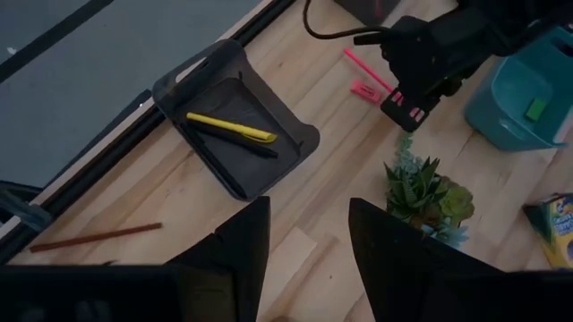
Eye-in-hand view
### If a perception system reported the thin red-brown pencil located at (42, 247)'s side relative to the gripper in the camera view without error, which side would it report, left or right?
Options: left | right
left

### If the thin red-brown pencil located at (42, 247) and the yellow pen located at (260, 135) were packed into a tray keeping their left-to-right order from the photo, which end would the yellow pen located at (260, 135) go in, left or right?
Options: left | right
right

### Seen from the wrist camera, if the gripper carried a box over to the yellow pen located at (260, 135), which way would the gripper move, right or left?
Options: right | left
left

